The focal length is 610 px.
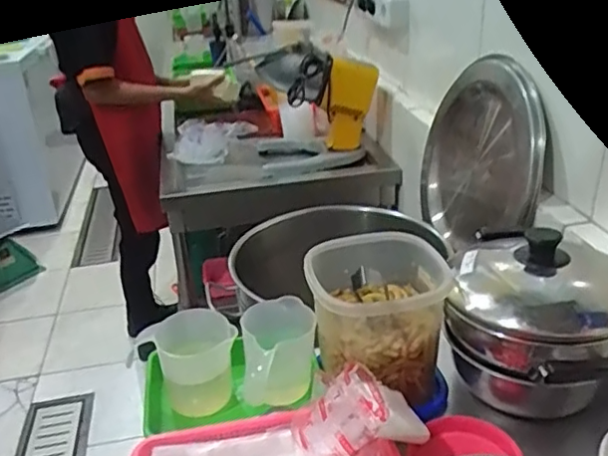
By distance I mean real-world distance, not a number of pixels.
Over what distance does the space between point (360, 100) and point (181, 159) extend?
18.29 inches

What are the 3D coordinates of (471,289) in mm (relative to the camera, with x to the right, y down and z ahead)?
(212, 77, 768)

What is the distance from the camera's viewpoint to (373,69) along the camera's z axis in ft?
4.788

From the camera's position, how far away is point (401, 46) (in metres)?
1.345

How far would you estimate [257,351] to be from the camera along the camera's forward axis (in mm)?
724

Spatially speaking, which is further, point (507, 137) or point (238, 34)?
point (238, 34)

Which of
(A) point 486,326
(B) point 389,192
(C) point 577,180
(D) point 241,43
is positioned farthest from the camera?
(D) point 241,43

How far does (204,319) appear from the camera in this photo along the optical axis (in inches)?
31.15

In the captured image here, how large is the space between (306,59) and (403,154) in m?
0.312

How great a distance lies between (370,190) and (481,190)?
1.429 ft

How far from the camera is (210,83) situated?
4.779 ft

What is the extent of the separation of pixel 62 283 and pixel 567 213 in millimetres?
2133

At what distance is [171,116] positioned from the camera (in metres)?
1.611

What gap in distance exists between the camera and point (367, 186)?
145.1 centimetres

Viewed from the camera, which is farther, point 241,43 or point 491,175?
point 241,43

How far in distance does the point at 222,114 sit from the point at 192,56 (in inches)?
15.18

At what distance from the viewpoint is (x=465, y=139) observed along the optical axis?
3.644ft

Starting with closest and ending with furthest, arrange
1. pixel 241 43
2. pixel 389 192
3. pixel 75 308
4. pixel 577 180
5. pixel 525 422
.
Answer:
pixel 525 422
pixel 577 180
pixel 389 192
pixel 241 43
pixel 75 308

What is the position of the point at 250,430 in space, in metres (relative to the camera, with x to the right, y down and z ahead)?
(-0.061, 0.233, 0.700)

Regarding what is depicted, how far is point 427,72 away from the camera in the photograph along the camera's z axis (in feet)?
4.280

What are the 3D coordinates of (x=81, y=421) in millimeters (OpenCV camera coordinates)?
(-693, 603, 1894)

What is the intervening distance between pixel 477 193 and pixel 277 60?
1.845ft
